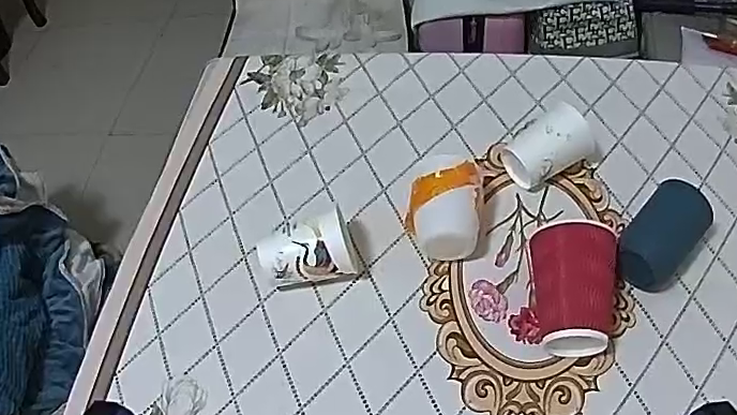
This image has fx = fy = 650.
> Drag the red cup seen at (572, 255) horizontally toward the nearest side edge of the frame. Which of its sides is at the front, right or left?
right
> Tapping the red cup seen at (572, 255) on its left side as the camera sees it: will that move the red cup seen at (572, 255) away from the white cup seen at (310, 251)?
yes
